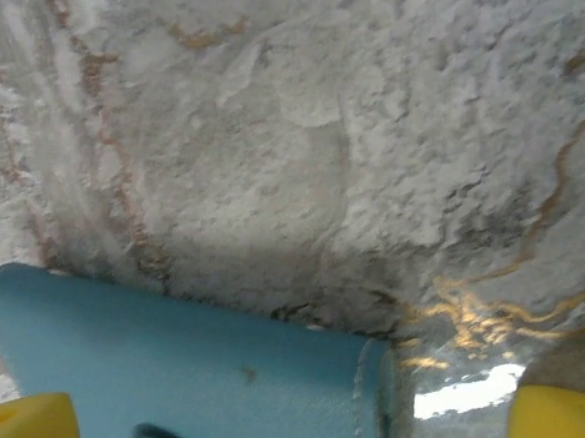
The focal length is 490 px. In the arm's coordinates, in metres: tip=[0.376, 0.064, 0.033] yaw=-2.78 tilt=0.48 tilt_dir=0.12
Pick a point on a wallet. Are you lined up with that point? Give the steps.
Wallet: at (225, 383)
Going straight down, the gripper lands at: (294, 412)
Error right in the picture ≈ -0.015 m
Error up in the picture ≈ 0.003 m
Picture right, in the arm's axes = (cos(yaw), sin(yaw)) = (cos(-2.78), sin(-2.78)) = (-0.935, -0.354)
Picture up, in the arm's axes = (-sin(yaw), cos(yaw)) = (0.354, -0.935)
Move = error right × picture right + error up × picture up = -0.015 × (-0.935, -0.354) + 0.003 × (0.354, -0.935) = (0.015, 0.003) m
New position = tip + move = (0.376, 0.064) + (0.015, 0.003) = (0.391, 0.067) m
Distance to move = √(0.015² + 0.003²) = 0.015 m
Lined up (within 0.02 m)? 0.015 < 0.02, so yes
